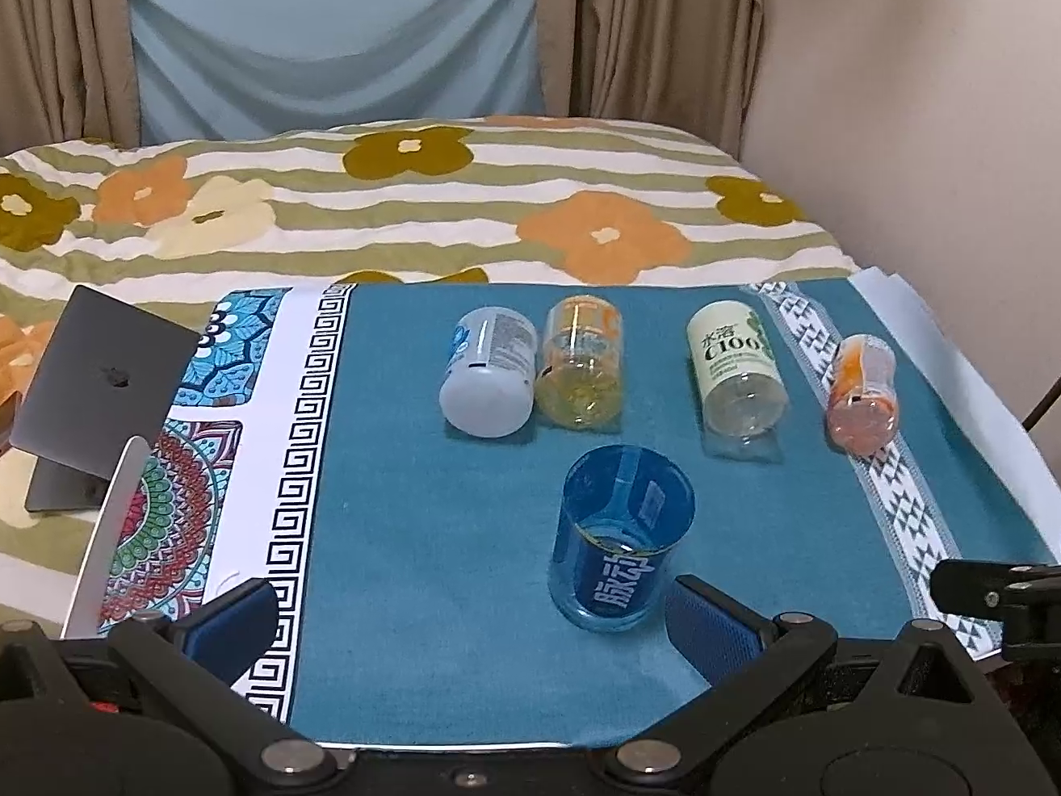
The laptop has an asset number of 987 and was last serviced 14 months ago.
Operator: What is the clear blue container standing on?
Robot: The teal tablecloth
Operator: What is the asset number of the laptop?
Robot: The laptop's asset number is 987.
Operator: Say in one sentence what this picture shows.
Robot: A robot gripper faces a teal-covered table holding several plastic containers, with a flowery striped bed behind it.
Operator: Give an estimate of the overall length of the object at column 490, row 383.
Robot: 9.2 cm
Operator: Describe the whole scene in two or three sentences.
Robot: A table with a teal cloth and patterned borders holds a clear blue container in front and four other plastic containers further back. Behind it is a bed with a striped, flowered cover, with brown curtains and a light blue cloth beyond. A grey laptop sits at the left, and black gripper parts with blue pads are visible along the bottom.
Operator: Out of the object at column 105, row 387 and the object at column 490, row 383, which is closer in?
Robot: The object at column 490, row 383
